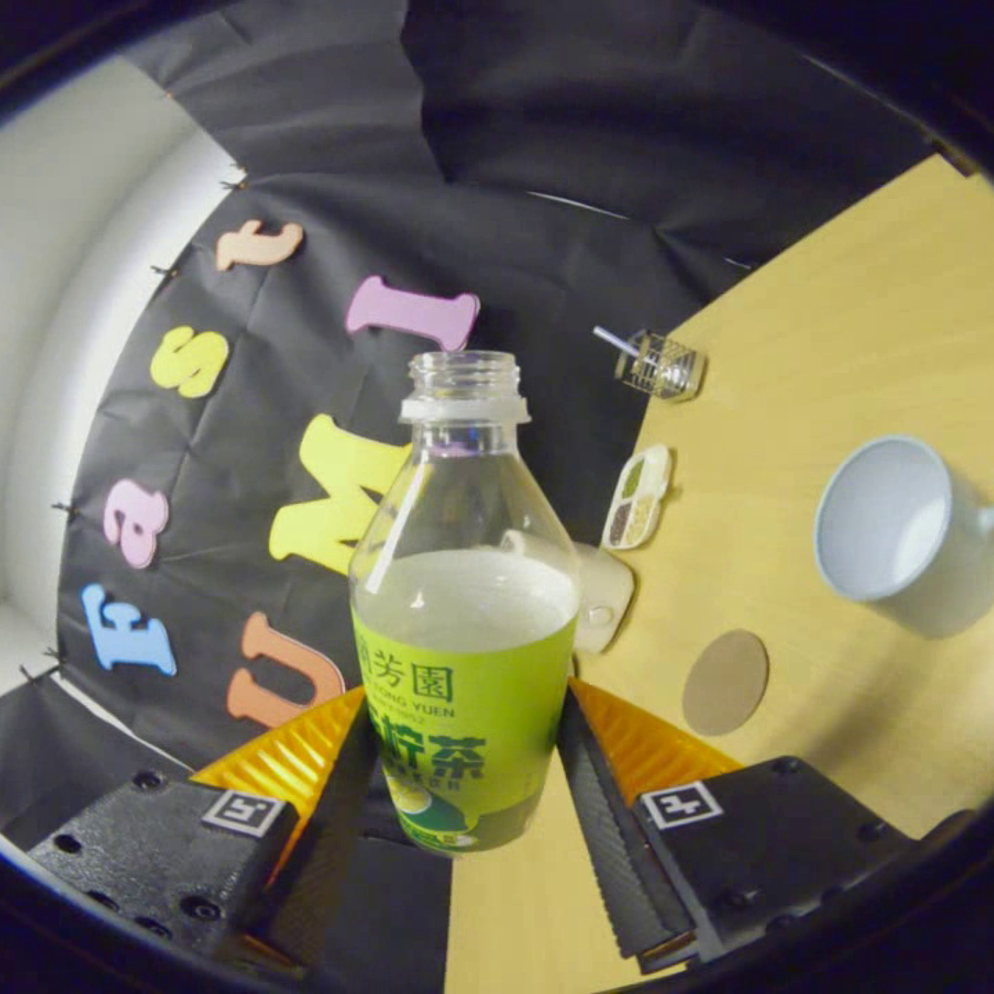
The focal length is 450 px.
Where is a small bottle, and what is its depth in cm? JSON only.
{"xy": [465, 591], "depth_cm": 9.2}
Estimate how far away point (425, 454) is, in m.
0.103
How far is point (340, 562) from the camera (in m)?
0.875
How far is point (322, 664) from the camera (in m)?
0.858
